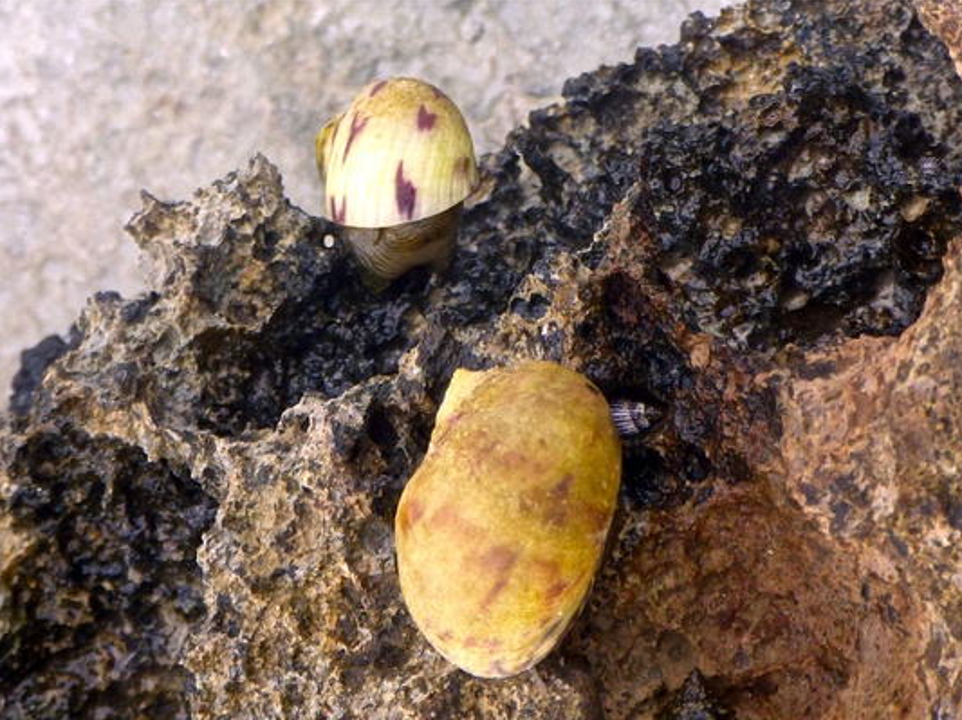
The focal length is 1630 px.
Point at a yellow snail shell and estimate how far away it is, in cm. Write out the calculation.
Position in the image: (508, 513)
Edges: (468, 672), (547, 365)
Size in pixels = sqrt((547 - 468)^2 + (672 - 365)^2) = 317 px
Actual size ≈ 2.2 cm
Depth = focal length * actual size / size in pixels = 1630 * 2.2 / 317 = 11.3 cm
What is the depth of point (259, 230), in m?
0.136
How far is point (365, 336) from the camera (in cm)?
14.0
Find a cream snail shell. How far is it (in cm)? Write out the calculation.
Position in the image: (397, 175)
Edges: (397, 78), (397, 275)
Size in pixels = 275 - 78 = 197 px
Actual size ≈ 1.6 cm
Depth = focal length * actual size / size in pixels = 1630 * 1.6 / 197 = 13.2 cm
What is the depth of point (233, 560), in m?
0.122
